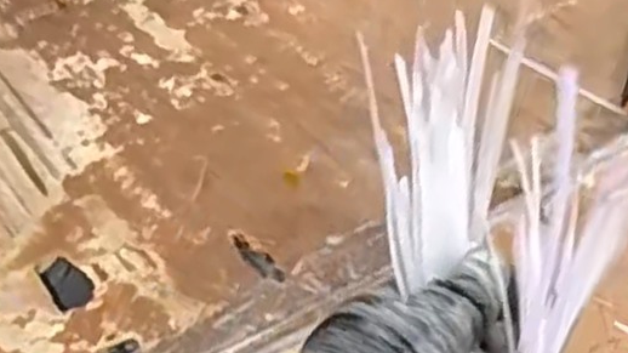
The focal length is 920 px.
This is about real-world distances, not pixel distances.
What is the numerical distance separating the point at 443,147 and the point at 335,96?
28.6 centimetres

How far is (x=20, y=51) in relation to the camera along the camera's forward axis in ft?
2.07

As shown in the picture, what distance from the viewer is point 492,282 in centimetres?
34.4

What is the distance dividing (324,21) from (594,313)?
29.6cm

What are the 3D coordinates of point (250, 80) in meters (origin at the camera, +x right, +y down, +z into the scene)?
(-0.045, -0.067, 0.640)

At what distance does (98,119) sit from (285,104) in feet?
0.42

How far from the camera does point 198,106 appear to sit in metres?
0.61

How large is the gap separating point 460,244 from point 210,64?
328 millimetres

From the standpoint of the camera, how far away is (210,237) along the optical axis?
52.8cm

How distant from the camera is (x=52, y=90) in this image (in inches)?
23.82

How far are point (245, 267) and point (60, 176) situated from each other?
0.429 ft

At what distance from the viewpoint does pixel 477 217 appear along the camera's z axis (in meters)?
0.37

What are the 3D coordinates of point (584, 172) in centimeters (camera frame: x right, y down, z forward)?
(17.3, -0.3, 61.5)

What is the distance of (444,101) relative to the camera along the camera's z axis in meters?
0.36

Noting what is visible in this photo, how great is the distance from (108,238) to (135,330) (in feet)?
0.21

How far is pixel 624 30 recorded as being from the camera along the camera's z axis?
733 mm

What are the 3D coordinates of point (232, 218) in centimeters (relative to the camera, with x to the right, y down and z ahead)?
(-4.9, 2.5, 54.2)

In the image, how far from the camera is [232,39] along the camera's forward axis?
0.67 metres
